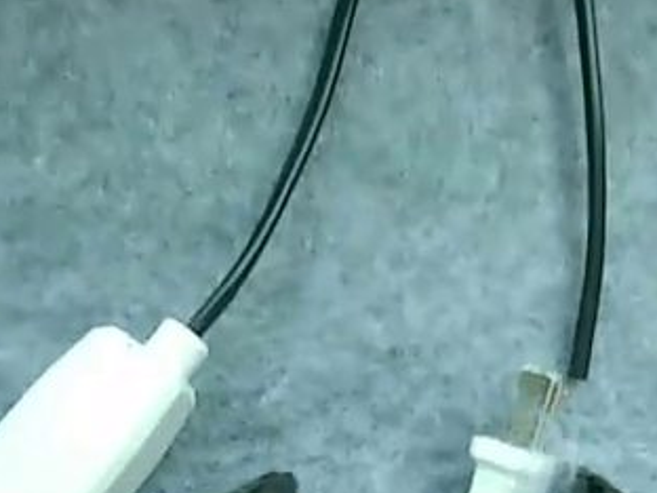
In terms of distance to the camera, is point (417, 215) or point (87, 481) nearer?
point (87, 481)

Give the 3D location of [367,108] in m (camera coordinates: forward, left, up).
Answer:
(0.216, -0.009, 0.031)

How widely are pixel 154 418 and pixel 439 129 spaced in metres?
0.09

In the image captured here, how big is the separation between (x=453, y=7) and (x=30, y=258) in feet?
0.36

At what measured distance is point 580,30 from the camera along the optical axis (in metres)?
0.21

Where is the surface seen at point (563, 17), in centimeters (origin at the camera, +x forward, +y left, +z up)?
(22.3, -5.5, 5.3)

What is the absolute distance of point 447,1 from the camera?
0.23 meters

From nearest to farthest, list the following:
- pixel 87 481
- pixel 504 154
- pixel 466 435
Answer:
1. pixel 87 481
2. pixel 466 435
3. pixel 504 154

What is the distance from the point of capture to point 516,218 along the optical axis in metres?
0.21

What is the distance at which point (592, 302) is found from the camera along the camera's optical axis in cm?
19.2

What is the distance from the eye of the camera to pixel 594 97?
20.6 cm

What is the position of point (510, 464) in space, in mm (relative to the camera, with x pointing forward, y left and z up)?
(168, -33, -39)

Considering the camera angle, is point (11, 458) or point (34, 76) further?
point (34, 76)

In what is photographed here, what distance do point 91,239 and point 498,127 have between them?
92 mm

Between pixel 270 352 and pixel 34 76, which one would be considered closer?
pixel 270 352

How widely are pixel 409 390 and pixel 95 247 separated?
7.4 centimetres

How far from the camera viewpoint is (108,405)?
0.542 feet

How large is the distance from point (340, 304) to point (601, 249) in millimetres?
56

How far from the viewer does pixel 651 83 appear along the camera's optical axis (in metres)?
0.22

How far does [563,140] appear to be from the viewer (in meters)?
0.21

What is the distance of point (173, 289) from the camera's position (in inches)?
7.99

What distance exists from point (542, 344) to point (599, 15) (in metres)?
0.08

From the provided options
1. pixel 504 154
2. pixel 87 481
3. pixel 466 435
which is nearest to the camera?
pixel 87 481
